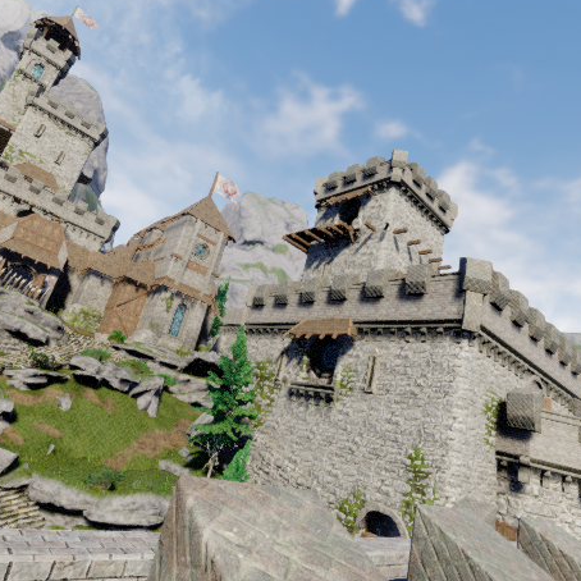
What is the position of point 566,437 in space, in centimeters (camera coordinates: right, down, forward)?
(1447, 766, 2177)

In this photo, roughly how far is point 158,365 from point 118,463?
14480 millimetres

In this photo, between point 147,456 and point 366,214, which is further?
point 366,214

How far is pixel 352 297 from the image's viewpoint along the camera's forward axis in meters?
28.1

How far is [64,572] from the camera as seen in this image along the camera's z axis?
5.15 m

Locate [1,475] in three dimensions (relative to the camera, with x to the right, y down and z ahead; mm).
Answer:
(-15623, 9992, 22596)

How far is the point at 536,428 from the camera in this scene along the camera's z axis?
21453 mm

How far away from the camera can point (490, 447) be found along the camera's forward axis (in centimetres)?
2238

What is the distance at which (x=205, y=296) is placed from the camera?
4863cm

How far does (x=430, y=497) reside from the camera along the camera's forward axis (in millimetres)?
20095

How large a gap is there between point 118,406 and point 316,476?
1709 cm

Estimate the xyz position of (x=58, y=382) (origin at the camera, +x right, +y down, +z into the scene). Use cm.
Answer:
(-1718, 674, 3060)

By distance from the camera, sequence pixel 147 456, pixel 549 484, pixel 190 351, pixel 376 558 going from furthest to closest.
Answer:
pixel 190 351 > pixel 147 456 > pixel 549 484 > pixel 376 558

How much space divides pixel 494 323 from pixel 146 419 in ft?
88.7

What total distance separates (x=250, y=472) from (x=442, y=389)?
1462 cm

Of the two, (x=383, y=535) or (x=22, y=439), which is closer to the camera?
(x=22, y=439)

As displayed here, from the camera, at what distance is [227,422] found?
91.0ft

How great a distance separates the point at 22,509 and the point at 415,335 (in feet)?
75.8

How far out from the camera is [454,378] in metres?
21.4

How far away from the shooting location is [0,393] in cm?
2625

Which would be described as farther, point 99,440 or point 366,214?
point 366,214

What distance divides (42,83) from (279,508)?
79720 mm

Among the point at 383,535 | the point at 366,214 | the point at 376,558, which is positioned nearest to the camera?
the point at 376,558
